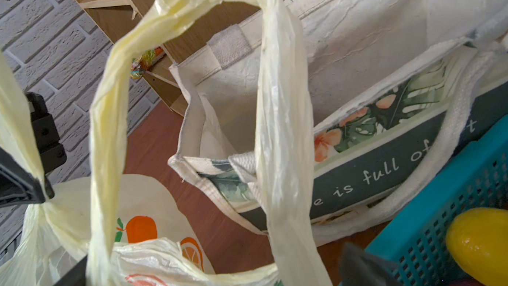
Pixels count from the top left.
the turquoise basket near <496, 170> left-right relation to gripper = right
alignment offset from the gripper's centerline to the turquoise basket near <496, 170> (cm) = right: 24.6; down: 5.1
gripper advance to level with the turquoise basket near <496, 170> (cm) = 11.3
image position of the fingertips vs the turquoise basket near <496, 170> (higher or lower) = lower
